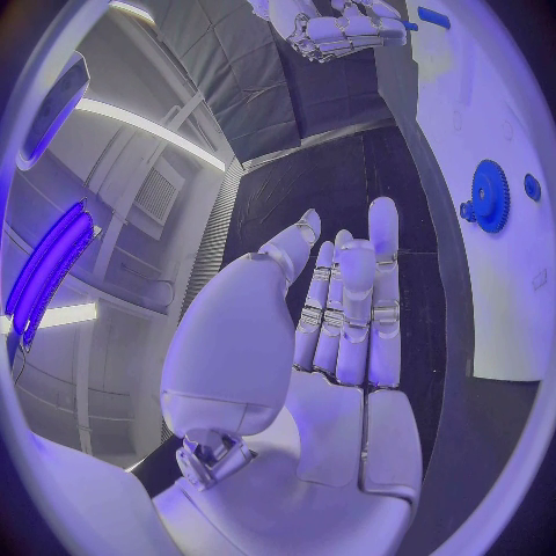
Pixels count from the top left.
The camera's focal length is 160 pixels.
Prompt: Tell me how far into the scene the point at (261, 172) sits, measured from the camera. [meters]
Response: Close to 1.305 m.

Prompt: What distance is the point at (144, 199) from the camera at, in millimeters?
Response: It's about 1330 mm away.

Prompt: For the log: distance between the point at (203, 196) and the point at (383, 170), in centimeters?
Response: Around 195.9 cm, point to point.

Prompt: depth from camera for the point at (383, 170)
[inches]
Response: Maybe 28.7 in.

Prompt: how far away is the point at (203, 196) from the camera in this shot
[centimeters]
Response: Its depth is about 179.6 cm.

